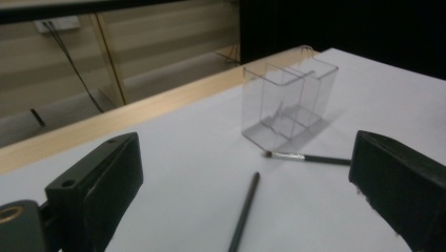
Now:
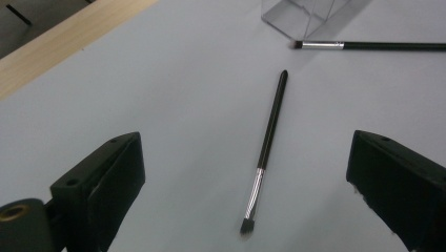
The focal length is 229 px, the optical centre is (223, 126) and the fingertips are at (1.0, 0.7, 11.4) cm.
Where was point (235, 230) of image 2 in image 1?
out of view
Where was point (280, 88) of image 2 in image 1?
[252, 185]
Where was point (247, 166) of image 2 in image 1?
[221, 242]
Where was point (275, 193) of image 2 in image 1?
out of view
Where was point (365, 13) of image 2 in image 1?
[320, 137]
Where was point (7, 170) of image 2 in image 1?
out of view
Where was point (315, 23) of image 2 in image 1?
[281, 140]
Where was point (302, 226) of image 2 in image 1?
out of view
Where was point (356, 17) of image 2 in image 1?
[313, 139]
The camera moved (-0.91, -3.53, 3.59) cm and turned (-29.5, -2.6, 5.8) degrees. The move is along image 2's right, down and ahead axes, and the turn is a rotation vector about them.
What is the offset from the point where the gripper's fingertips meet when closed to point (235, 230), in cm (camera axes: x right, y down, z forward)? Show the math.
In image 1: out of view, so can't triangulate
Depth by eye ≈ 17.6 cm
Right of the camera = (x - centre x) × depth / focal length = (235 - 223) × 17.6 / 229 = 0.9 cm
Down from the camera = (y - centre y) × depth / focal length = (230 - 126) × 17.6 / 229 = 8.0 cm
From the fingertips = (right, down, depth) - fingertips = (0.9, 8.0, 17.6) - (1.0, 0.7, 11.4) = (-0.1, 7.3, 6.2) cm
Between the fingers? no
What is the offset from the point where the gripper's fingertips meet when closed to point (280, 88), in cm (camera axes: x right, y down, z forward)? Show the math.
In image 1: (252, 185)
Lens distortion: small
With the camera's turn undone = (252, 185) rotated by (29.5, 2.6, -5.8) degrees = (263, 61)
Disparity in y = 61 - 88 = -27 px
Pixels from centre = 61 - 126 = -65 px
Depth = (focal length × move down - pixels from centre × move ahead) / disparity = (229 × (-3.53) - (-65) × 3.59) / (-27) = (-808.37 - (-233.35)) / (-27) = -575.02 / (-27) = 21.3 cm
Right of the camera = (x - centre x) × depth / focal length = (280 - 223) × 21.3 / 229 = 5.3 cm
Down from the camera = (y - centre y) × depth / focal length = (88 - 126) × 21.3 / 229 = -3.5 cm
From the fingertips = (right, down, depth) - fingertips = (5.3, -3.5, 21.3) - (1.0, 0.7, 11.4) = (4.3, -4.2, 9.9) cm
Between the fingers? no
